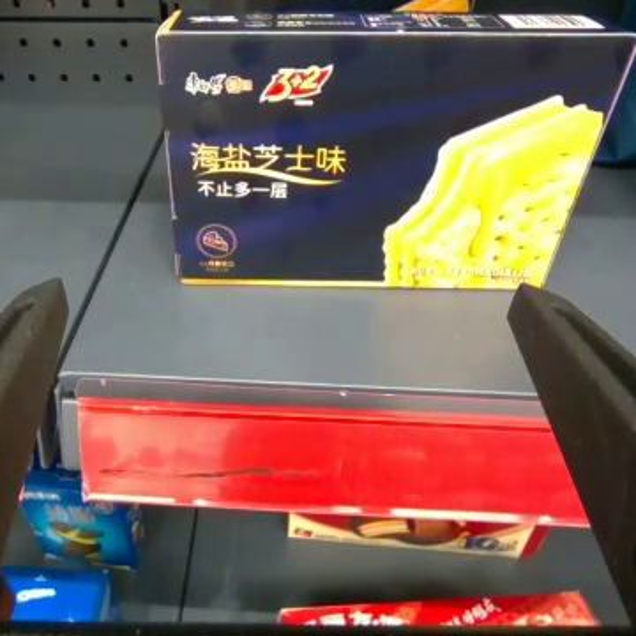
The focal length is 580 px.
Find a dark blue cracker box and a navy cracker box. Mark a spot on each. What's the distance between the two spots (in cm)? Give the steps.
Dark blue cracker box: at (87, 532), depth ≈ 54.6 cm
Navy cracker box: at (382, 135), depth ≈ 21.8 cm
Gap across the image ≈ 34.2 cm
Depth gap = 54.6 − 21.8 = 32.8 cm
Total distance = √(gap across the image² + depth gap²) = √(34.2² + 32.8²) = 47.4 cm
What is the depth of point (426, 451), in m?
0.211
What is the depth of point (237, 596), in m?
0.563
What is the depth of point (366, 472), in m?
0.215
